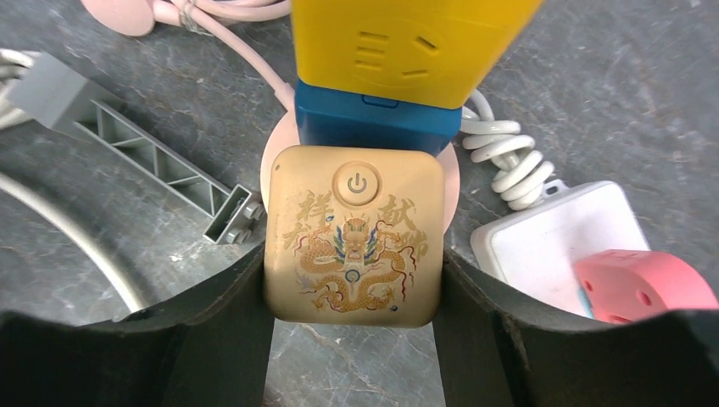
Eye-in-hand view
Prompt: Give three numbers, x, y, z, in centimeters: the position of the blue cube socket relative to the camera, with axes x forward, y right, z up.
Response: (10.9, -0.4, 2.5)

Prompt: What is the camera-relative position of the white power strip, in centimeters, with the axes x forward, y right, z up?
Response: (18.4, 8.7, -2.0)

Prompt: What is the position of the beige dragon adapter in centimeters, measured from the camera along the axes x forward, y right, z up?
Response: (11.4, -0.1, -0.2)

